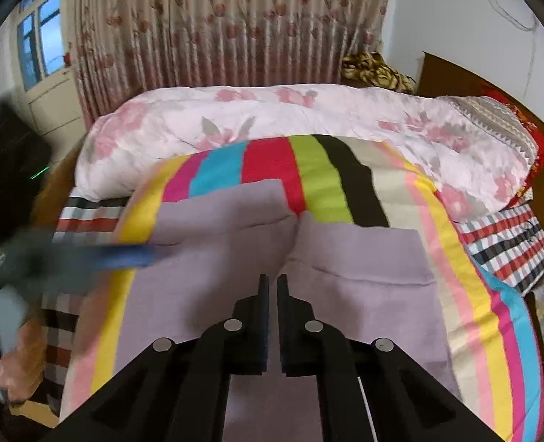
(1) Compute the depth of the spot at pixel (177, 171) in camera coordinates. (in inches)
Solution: ~12 inches
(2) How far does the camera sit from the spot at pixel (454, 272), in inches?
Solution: ~7 inches
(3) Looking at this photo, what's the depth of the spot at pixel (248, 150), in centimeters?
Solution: ~31 centimeters
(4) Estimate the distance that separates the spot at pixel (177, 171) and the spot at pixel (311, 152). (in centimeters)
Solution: ~20 centimeters
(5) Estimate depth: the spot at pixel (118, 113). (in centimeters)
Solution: ~55 centimeters
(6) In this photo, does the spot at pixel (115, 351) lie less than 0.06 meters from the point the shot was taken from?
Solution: no
